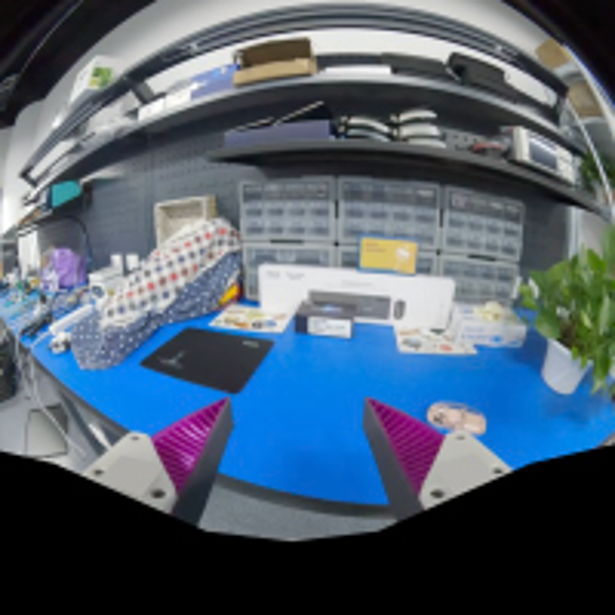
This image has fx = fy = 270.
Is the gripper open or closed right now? The gripper is open.
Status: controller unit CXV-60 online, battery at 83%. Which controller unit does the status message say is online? The controller unit online is CXV-60.
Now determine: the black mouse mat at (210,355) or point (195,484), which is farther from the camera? Checking the black mouse mat at (210,355) against point (195,484), the farther from the camera turns out to be the black mouse mat at (210,355).
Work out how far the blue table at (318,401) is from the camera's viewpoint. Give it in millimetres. From the lens, the blue table at (318,401) is about 444 millimeters away.
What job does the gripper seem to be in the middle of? Possibly tidying a desk setup
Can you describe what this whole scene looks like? It shows a workbench with a bright blue top, holding a black mouse mat, a pinkish computer mouse, some boxes, a bundle of patterned cloth and a potted plant. Behind it are clear plastic drawers and dark shelves loaded with boxes and equipment. A gripper with purple ridged fingers reaches in from the bottom.
